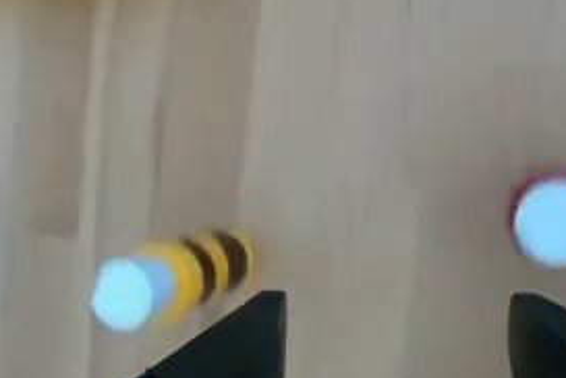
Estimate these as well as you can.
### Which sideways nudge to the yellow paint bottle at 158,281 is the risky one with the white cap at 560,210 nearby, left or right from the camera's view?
right

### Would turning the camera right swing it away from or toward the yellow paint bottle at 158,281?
away from

